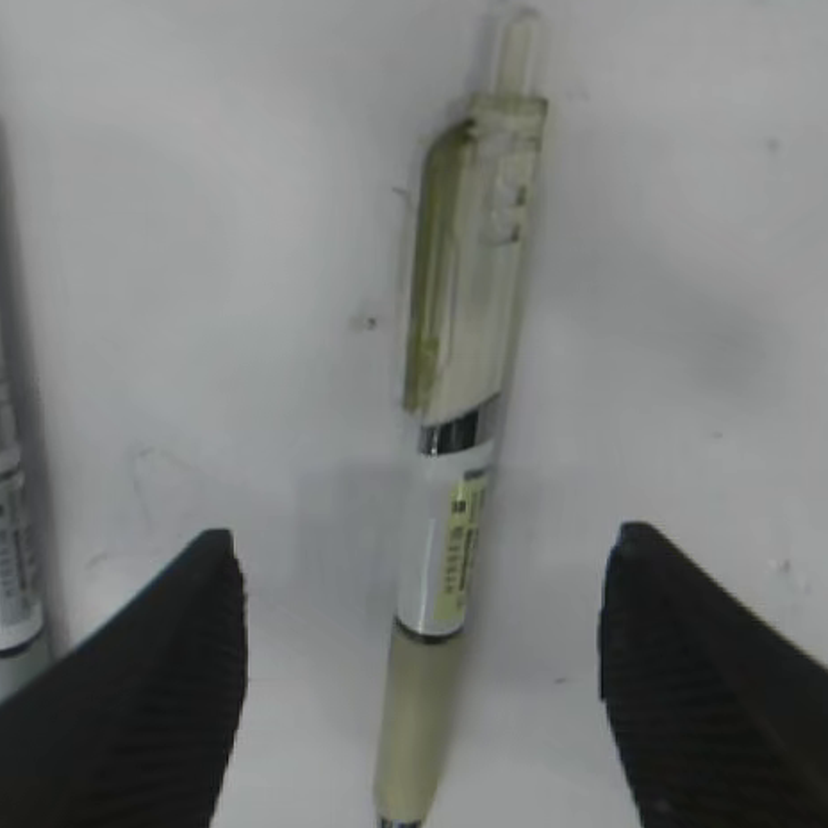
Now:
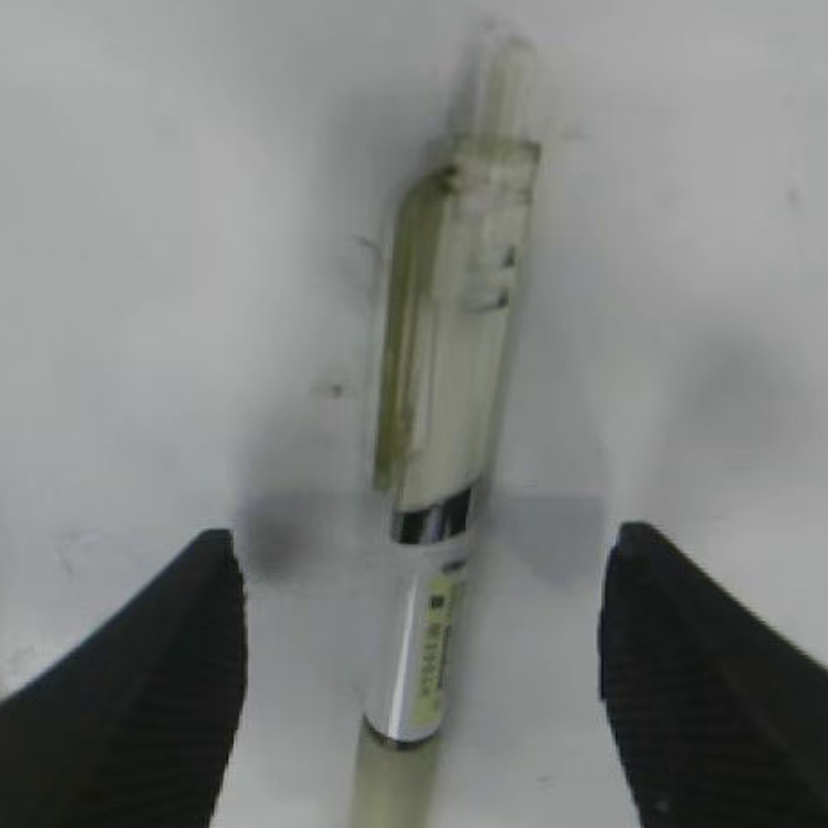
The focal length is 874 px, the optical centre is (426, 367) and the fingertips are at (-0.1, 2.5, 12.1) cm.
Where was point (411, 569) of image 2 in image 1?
[435, 477]
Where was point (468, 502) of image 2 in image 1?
[486, 416]
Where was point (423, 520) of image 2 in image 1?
[447, 432]
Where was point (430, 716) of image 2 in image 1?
[454, 613]
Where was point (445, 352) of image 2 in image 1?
[465, 283]
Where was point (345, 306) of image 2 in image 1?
[378, 247]
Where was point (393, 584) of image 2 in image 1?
[420, 491]
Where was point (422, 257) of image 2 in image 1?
[444, 199]
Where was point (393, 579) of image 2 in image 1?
[420, 486]
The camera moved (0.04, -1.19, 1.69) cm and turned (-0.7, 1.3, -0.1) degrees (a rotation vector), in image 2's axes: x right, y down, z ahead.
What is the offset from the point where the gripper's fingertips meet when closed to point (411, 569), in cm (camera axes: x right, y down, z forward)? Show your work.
In image 1: (435, 477)
Lens distortion: small
With the camera's turn undone = (435, 477) rotated by (0.7, -1.3, 0.1) degrees = (415, 466)
Disparity in y = 466 - 569 = -103 px
Pixels from centre = 466 - 367 = 99 px
Depth = (focal length · move down - pixels from centre · move ahead) / disparity = (874 · (-1.19) - 99 · 1.69) / (-103) = (-1040.06 - 167.31) / (-103) = -1207.37 / (-103) = 11.7 cm
Right of the camera = (x - centre x) · depth / focal length = (411 - 426) · 11.7 / 874 = -0.2 cm
Down from the camera = (y - centre y) · depth / focal length = (569 - 367) · 11.7 / 874 = 2.7 cm
Offset = (right, down, depth) - fingertips = (-0.2, 2.7, 11.7) - (-0.1, 2.5, 12.1) = (-0.1, 0.2, -0.4) cm
If I closed now, would that point be between the fingertips? yes
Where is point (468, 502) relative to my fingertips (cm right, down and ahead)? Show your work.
In image 1: (486, 416)
Lens distortion: small
With the camera's turn undone = (486, 416) rotated by (0.7, -1.3, 0.1) degrees = (466, 405)
Disparity in y = 405 - 502 = -97 px
Pixels from centre = 405 - 367 = 38 px
Depth = (focal length · move down - pixels from centre · move ahead) / disparity = (874 · (-1.19) - 38 · 1.69) / (-97) = (-1040.06 - 64.22) / (-97) = -1104.28 / (-97) = 11.4 cm
Right of the camera = (x - centre x) · depth / focal length = (468 - 426) · 11.4 / 874 = 0.5 cm
Down from the camera = (y - centre y) · depth / focal length = (502 - 367) · 11.4 / 874 = 1.8 cm
Offset = (right, down, depth) - fingertips = (0.5, 1.8, 11.4) - (-0.1, 2.5, 12.1) = (0.6, -0.7, -0.7) cm
If I closed now, would that point be between the fingertips? maybe
